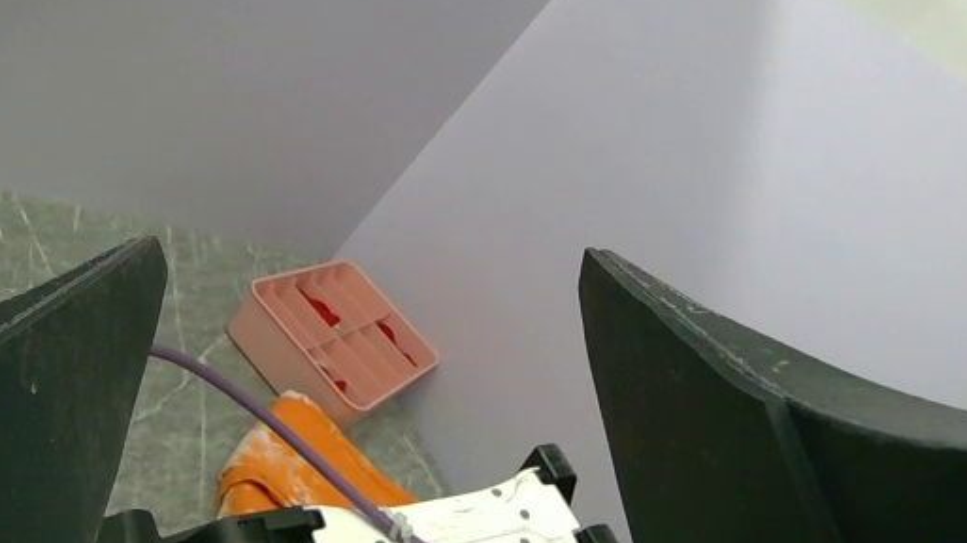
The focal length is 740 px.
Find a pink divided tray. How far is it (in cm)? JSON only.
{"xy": [317, 329], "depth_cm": 108.2}
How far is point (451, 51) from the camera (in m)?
1.219
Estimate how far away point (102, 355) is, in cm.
11.9
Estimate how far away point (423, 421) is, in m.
1.204
